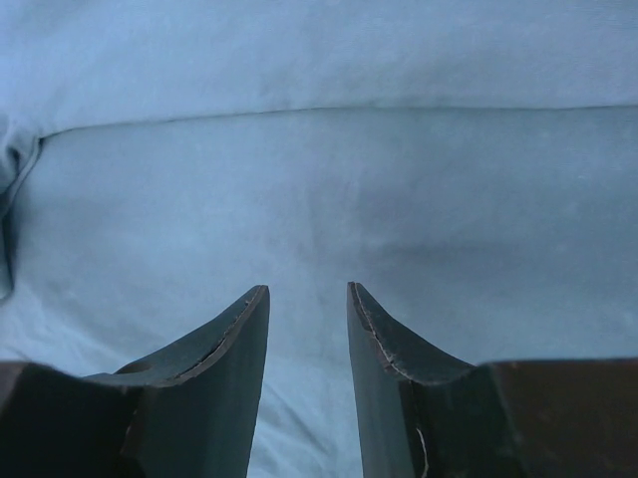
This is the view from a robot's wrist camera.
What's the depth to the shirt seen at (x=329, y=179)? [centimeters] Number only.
18.2
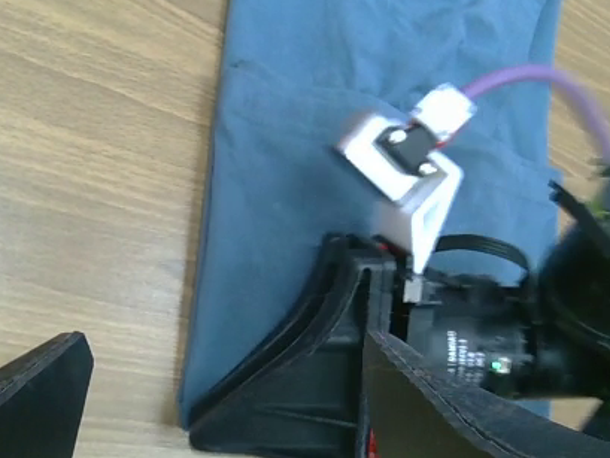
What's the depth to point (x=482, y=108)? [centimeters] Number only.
43.5
